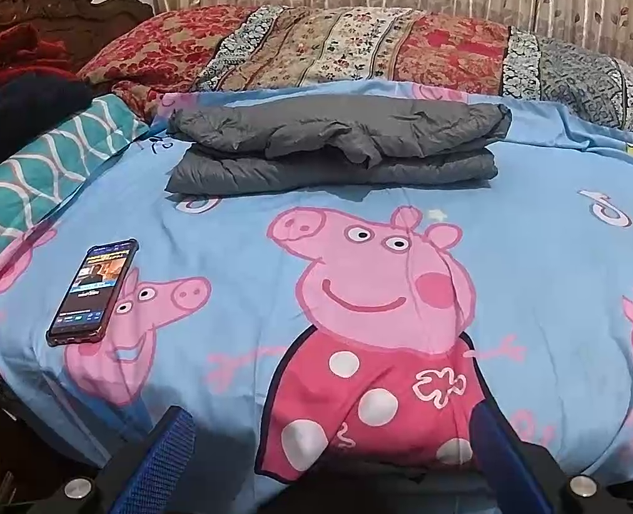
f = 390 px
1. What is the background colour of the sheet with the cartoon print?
The background of the sheet is light blue.
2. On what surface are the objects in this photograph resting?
The objects are resting on a bed covered with a printed sheet.
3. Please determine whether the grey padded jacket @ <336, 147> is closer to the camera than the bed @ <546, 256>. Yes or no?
no
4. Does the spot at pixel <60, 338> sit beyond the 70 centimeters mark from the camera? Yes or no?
no
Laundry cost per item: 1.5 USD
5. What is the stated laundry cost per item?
1.5 USD per item
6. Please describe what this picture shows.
The picture shows a folded grey garment and a mobile phone lying on a blue bed sheet printed with pink cartoon pigs, with patterned fabric behind them and two gripper fingers in the foreground.
